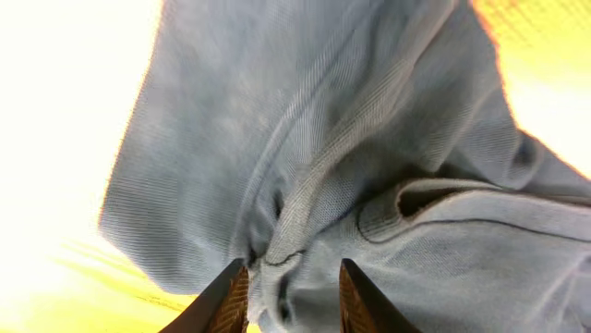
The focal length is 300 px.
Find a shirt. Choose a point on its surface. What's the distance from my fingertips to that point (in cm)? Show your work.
Where the fingertips would meet: pixel (293, 273), depth ≈ 9.5 cm
Shirt: pixel (305, 185), depth ≈ 15.5 cm
Ahead = object depth − fingertip depth = 15.5 − 9.5 = 6.0 cm
Right of the fingertips ≈ 0.5 cm
Down from the fingertips ≈ -2.4 cm
Straight-line distance = √(ahead² + right² + down²) = √(6.0² + 0.5² + (-2.4)²) = 6.5 cm
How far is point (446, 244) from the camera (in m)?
0.181
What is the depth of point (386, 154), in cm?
15.6
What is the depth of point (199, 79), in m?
0.137
